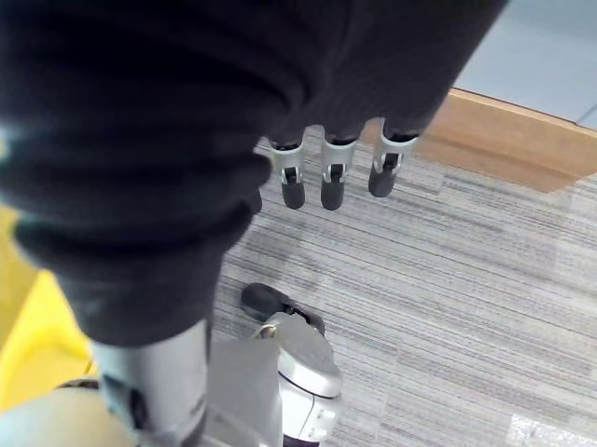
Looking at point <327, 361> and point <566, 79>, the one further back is point <566, 79>.
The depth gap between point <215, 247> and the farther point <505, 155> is 479 mm.
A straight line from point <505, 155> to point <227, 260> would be 560 mm long.
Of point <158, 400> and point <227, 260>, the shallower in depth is point <158, 400>.
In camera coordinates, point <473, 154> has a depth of 570 mm.
